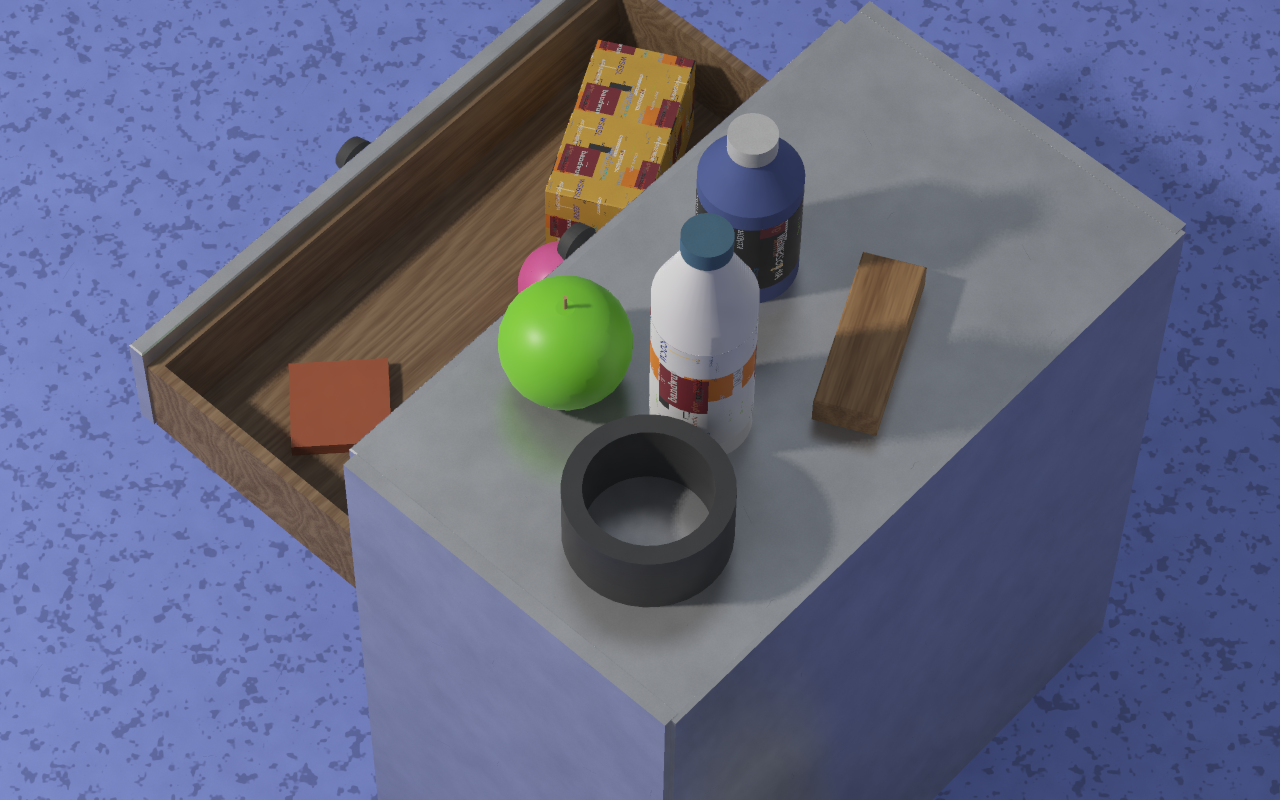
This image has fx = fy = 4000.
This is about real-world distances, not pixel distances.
**What's the straight distance from the point at (423, 786) over to the point at (985, 713)? Roughly is fine.**
0.4 m

**What's the depth of the block at (869, 343) in this frame? Roughly is fine.**
2.4 m

**Can you tell how far the bottle at (757, 198) is from the camera? Roughly is fine.**
2.3 m

